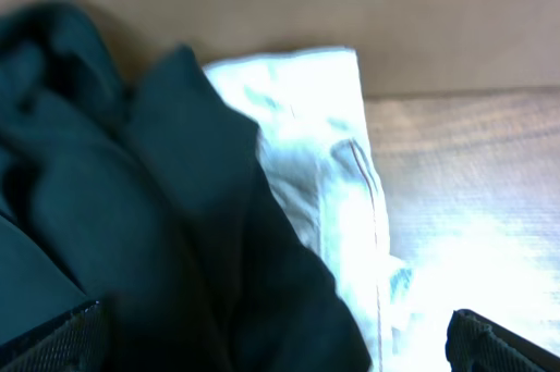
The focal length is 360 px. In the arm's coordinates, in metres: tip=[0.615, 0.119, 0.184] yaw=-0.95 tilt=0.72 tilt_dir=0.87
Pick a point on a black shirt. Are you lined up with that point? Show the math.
Black shirt: pixel (95, 219)
Spot straight below the gripper: (309, 305)
Error right in the image ~ -0.082 m
Error up in the image ~ 0.034 m
Image right, in the arm's axes = (cos(yaw), sin(yaw)) = (cos(-0.95), sin(-0.95)) = (0.582, -0.813)
Image up, in the arm's axes = (-sin(yaw), cos(yaw)) = (0.813, 0.582)
Move = error right * image right + error up * image up = -0.082 * (0.582, -0.813) + 0.034 * (0.813, 0.582) = (-0.020, 0.086) m
Target = tip + move = (0.615, 0.119) + (-0.020, 0.086) = (0.595, 0.205) m
Distance to move = sqrt((-0.020)**2 + 0.086**2) = 0.088 m
Lined up (within 0.02 m)? 0.088 >= 0.02, so no
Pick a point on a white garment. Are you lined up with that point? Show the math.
White garment: pixel (333, 163)
Spot straight below the gripper: (309, 305)
Error right in the image ~ 0.012 m
Error up in the image ~ 0.071 m
Image right, in the arm's axes = (cos(yaw), sin(yaw)) = (cos(-0.95), sin(-0.95)) = (0.582, -0.813)
Image up, in the arm's axes = (-sin(yaw), cos(yaw)) = (0.813, 0.582)
Move = error right * image right + error up * image up = 0.012 * (0.582, -0.813) + 0.071 * (0.813, 0.582) = (0.065, 0.032) m
Target = tip + move = (0.615, 0.119) + (0.065, 0.032) = (0.680, 0.151) m
Distance to move = sqrt(0.065**2 + 0.032**2) = 0.072 m
Lined up (within 0.02 m)? 0.072 >= 0.02, so no
